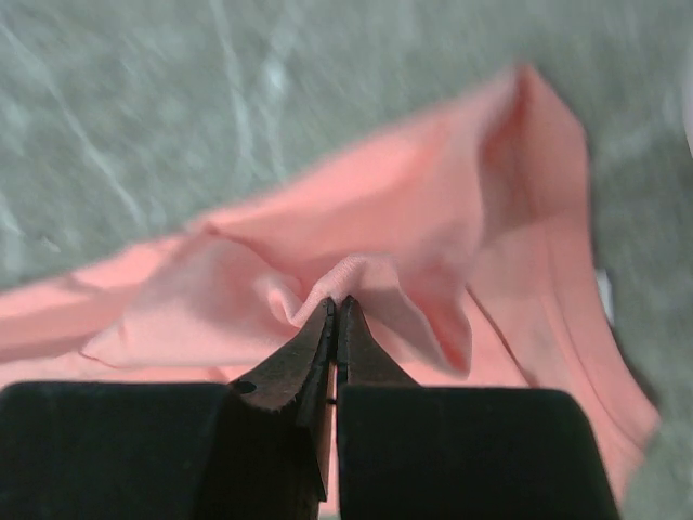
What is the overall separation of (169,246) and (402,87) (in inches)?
7.22

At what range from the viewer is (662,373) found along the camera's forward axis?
214 millimetres

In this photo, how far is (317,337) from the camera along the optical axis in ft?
0.351

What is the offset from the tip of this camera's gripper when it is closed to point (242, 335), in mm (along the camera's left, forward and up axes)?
(57, 84, -24)

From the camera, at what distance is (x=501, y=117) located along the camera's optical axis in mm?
209

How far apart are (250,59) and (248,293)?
0.138 metres

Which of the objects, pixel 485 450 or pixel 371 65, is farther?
pixel 371 65

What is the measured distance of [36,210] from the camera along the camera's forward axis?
331mm

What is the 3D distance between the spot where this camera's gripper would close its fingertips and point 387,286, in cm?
2.3

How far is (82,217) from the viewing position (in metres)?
0.317

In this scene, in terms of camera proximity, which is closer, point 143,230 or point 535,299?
point 535,299

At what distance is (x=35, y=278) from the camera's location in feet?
1.139

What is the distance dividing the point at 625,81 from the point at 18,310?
433 millimetres

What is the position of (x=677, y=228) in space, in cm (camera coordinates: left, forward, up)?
(-15.3, 19.9, 1.4)

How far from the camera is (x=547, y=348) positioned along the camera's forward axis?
230mm

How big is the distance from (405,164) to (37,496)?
219 mm

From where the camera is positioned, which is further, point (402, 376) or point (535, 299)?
point (535, 299)

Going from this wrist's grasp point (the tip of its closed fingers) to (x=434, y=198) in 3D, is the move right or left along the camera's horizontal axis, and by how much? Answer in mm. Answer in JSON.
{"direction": "right", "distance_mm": 47}

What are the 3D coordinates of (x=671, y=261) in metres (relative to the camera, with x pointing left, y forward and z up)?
(-0.153, 0.203, -0.002)

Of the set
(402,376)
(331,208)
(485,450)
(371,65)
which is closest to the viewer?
(485,450)

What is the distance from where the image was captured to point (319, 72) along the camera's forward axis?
238mm

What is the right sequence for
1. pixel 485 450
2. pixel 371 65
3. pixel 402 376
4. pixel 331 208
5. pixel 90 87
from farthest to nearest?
pixel 90 87 → pixel 331 208 → pixel 371 65 → pixel 402 376 → pixel 485 450

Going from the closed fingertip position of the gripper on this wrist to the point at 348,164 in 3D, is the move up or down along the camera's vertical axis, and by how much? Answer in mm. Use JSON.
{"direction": "up", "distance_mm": 71}

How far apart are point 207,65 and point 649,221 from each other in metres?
0.259

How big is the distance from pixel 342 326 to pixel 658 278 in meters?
0.177

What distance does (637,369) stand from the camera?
21.8cm

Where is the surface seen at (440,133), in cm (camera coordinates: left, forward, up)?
(-4.4, 22.1, 6.5)
